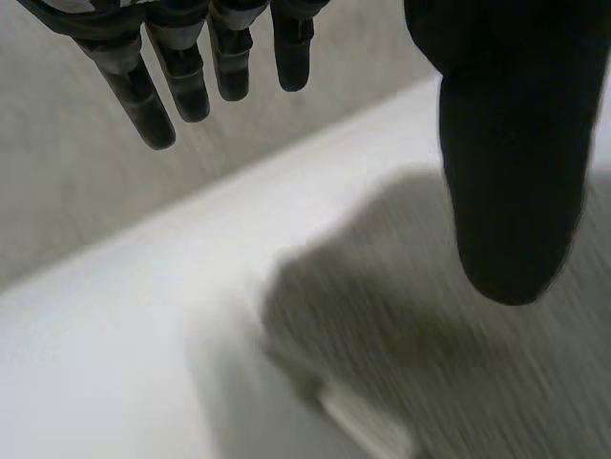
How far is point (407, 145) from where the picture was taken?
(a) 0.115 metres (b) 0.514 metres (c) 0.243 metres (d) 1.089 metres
b

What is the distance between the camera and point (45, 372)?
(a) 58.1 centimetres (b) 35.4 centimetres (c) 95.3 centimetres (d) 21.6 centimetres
b

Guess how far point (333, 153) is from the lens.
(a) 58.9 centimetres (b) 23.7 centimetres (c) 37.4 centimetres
a

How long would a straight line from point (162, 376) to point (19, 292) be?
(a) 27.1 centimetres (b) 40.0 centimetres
b

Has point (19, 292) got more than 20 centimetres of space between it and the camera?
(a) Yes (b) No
a

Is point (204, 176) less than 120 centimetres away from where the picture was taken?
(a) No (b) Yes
b

